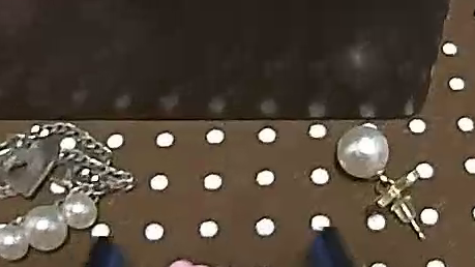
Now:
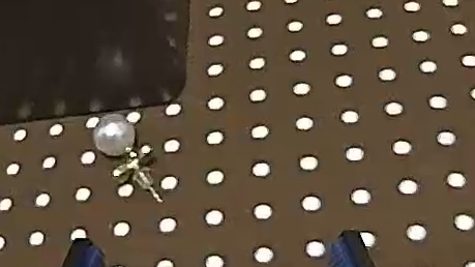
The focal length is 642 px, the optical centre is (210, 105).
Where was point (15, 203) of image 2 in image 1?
[222, 230]
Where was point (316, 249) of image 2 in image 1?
out of view
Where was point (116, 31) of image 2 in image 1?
[405, 30]
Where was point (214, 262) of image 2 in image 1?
out of view
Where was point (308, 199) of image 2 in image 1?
out of view
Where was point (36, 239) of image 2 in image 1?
out of view
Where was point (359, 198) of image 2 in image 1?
out of view
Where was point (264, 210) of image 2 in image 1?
out of view
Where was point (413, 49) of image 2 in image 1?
out of view
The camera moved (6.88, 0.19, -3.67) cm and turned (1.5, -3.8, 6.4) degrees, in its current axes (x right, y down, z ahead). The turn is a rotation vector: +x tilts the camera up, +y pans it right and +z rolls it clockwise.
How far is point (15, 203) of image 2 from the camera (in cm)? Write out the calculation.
Same point in image 1: (222, 230)
Lens distortion: too large to triangulate
Depth ≈ 17.1 cm
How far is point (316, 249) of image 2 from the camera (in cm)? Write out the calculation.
Same point in image 1: out of view, so can't triangulate
Depth ≈ 14.5 cm
